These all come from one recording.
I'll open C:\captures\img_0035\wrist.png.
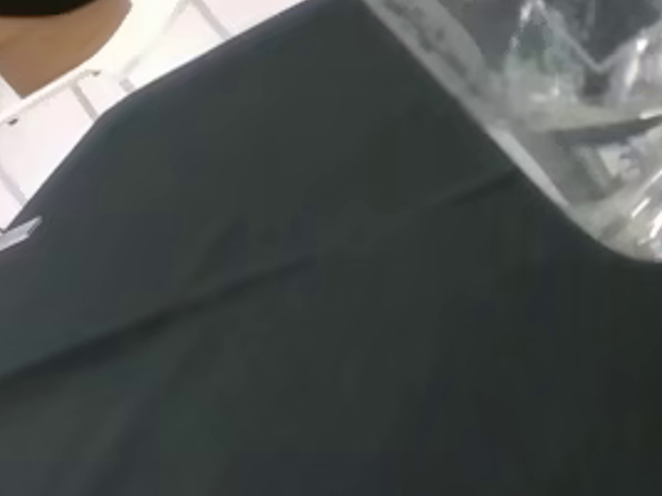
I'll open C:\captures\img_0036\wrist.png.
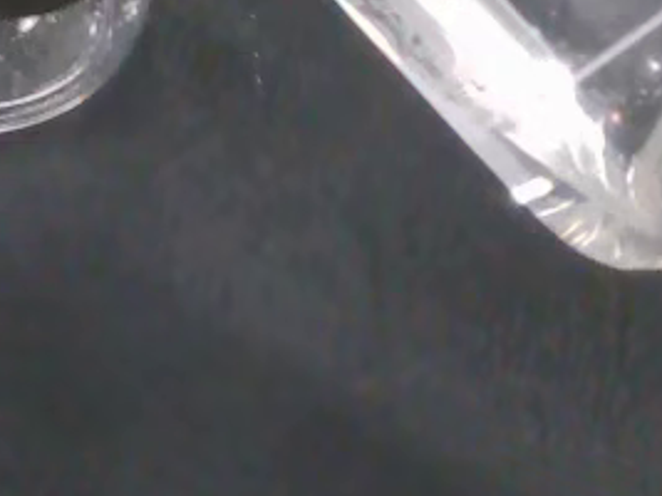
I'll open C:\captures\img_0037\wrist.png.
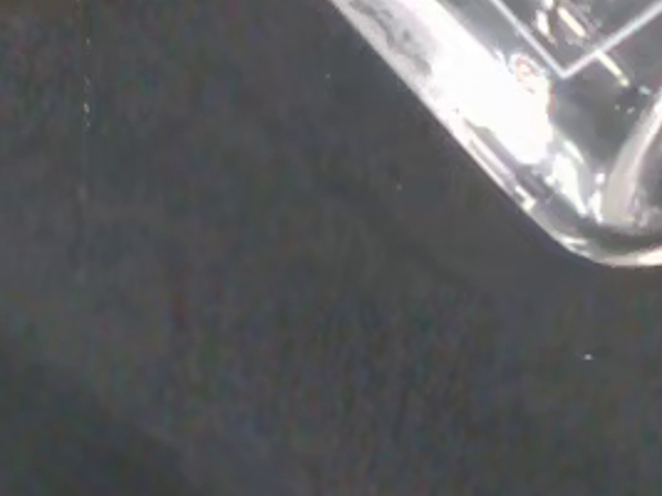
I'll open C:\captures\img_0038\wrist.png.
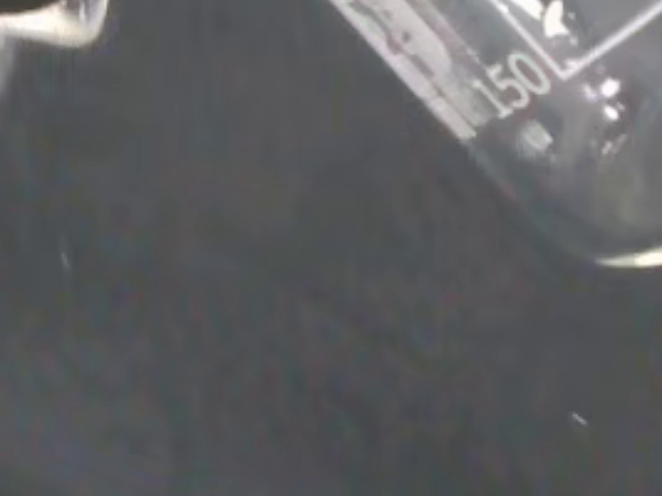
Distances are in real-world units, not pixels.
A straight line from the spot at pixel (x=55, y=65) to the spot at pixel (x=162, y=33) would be 25 millimeters long.
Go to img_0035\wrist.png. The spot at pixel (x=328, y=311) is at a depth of 520 millimeters.
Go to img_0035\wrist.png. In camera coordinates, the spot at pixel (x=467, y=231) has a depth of 506 millimeters.
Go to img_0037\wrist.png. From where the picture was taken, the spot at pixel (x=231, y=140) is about 269 millimeters away.
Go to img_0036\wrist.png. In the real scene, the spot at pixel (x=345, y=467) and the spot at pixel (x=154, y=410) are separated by 31 millimeters, point to point.
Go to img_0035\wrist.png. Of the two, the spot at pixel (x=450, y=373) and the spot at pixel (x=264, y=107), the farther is the spot at pixel (x=264, y=107).
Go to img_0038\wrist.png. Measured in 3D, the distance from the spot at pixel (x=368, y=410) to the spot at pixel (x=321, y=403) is 10 millimeters.
